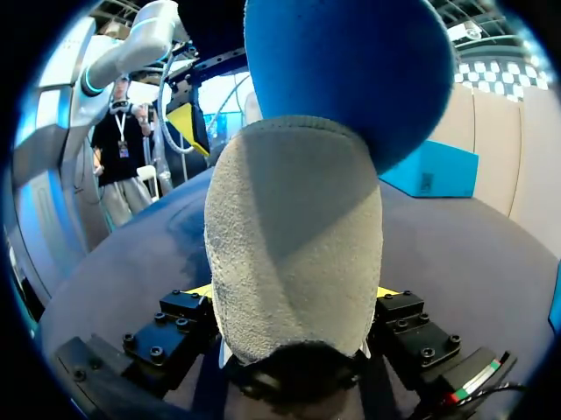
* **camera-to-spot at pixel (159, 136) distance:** 175.0 centimetres.
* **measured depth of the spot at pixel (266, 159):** 5.7 centimetres.
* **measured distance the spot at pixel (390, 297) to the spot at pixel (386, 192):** 38.2 centimetres.
